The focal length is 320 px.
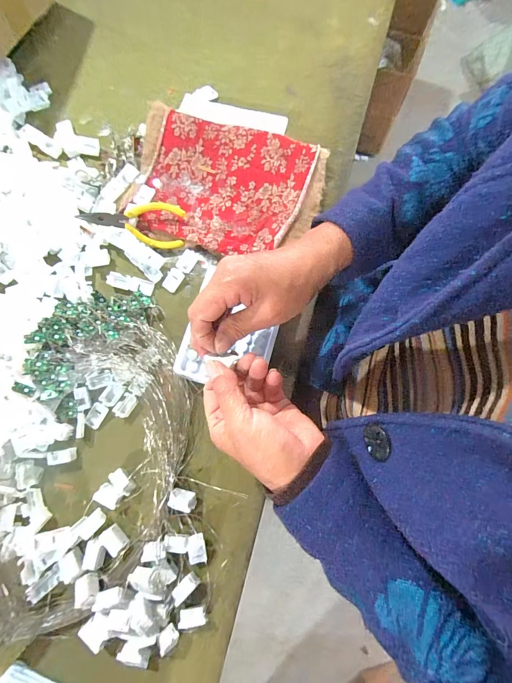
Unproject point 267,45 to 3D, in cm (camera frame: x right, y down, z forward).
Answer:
(1.7, -44.6, 48.9)

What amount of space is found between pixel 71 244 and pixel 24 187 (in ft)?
0.34

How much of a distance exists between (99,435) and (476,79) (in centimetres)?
177.7

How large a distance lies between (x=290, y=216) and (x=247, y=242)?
6.2 cm

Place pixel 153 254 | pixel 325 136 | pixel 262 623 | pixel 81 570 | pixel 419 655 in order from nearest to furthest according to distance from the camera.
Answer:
1. pixel 419 655
2. pixel 81 570
3. pixel 153 254
4. pixel 325 136
5. pixel 262 623

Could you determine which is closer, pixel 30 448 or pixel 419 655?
pixel 419 655

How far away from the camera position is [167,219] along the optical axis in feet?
1.32

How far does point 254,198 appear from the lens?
410 mm

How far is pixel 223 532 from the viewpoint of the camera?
33.8 centimetres

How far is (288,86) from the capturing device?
18.58 inches

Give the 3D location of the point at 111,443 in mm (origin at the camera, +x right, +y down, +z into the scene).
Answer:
(-161, 114, 363)

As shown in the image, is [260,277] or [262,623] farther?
[262,623]

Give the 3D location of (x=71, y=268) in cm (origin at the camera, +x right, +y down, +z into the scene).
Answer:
(-22.9, -9.0, 40.3)

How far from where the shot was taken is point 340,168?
1.434 feet

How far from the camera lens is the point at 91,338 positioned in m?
0.34

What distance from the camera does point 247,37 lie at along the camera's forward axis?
1.600 feet

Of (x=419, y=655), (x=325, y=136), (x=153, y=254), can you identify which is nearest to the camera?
(x=419, y=655)

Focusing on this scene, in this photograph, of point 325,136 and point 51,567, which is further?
point 325,136

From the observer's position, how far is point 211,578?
0.33 metres

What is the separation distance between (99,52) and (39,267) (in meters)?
0.38

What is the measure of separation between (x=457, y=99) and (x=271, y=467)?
174.2 cm

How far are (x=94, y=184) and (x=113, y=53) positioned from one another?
0.26 m

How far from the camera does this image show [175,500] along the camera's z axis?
1.103 feet
